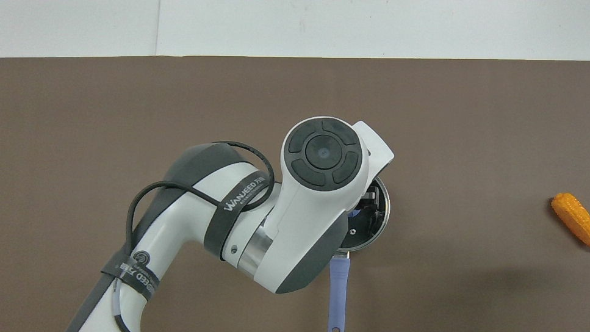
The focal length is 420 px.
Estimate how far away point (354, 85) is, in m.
0.924
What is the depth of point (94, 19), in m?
0.941
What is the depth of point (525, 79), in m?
0.928
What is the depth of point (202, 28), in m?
0.938
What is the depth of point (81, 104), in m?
0.913
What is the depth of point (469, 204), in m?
0.889
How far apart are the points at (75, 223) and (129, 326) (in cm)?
61.6
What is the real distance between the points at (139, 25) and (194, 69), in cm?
16.7
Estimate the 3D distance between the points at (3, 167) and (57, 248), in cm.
21.6
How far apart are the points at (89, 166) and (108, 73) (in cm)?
21.6
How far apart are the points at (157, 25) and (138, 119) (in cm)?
22.3
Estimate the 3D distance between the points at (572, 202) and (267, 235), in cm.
72.0
